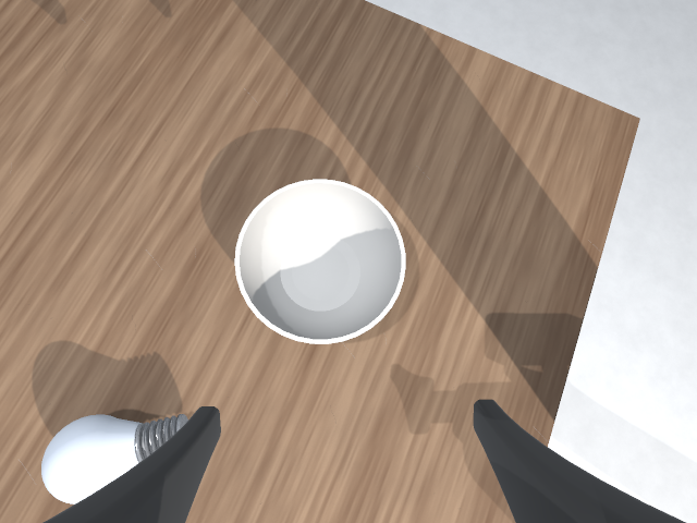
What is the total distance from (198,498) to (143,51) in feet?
1.152

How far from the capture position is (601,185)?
1.187ft

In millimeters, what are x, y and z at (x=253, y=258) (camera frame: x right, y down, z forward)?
(-67, -2, 296)

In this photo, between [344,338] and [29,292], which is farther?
[29,292]

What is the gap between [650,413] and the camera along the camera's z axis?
3.609 ft

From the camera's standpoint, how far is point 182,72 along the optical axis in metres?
0.357

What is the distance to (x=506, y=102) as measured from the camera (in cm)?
37.5

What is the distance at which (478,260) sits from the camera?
33.6cm

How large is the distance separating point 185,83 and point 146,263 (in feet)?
0.512

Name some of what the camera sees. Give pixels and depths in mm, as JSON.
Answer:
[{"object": "bowl", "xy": [320, 262], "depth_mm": 321}, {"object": "bulb", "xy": [100, 452], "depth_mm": 241}]

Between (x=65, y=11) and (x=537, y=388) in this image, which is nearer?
(x=537, y=388)

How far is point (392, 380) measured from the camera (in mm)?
307

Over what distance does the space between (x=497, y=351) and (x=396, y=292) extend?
0.102 metres

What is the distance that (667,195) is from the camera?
126.9cm

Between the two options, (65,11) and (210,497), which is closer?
(210,497)

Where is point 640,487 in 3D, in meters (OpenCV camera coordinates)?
(0.726, 0.561, 1.052)

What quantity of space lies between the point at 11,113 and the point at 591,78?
5.031 ft

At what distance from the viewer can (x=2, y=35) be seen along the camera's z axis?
0.352 meters
